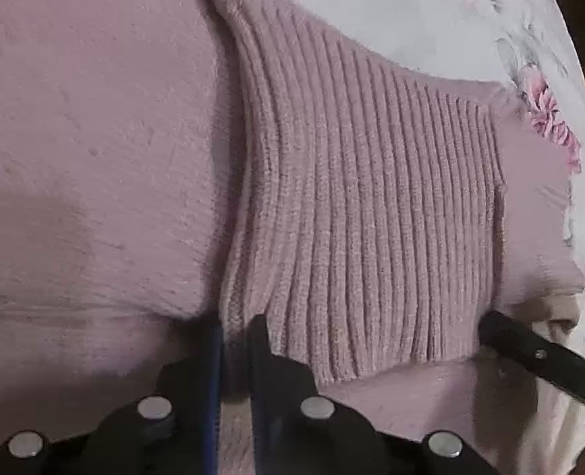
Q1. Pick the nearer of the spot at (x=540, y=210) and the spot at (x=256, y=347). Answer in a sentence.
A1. The spot at (x=256, y=347) is closer to the camera.

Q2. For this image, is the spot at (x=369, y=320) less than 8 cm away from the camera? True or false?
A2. False

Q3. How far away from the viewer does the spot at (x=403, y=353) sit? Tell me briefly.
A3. Roughly 15.9 cm.

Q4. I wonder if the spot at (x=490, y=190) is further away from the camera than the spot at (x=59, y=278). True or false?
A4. True

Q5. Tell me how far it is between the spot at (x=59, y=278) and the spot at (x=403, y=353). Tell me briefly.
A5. roughly 12.9 cm

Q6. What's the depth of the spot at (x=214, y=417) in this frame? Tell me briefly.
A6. Approximately 7.7 cm.

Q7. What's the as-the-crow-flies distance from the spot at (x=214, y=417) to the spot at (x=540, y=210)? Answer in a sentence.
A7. It comes to 26.7 cm.

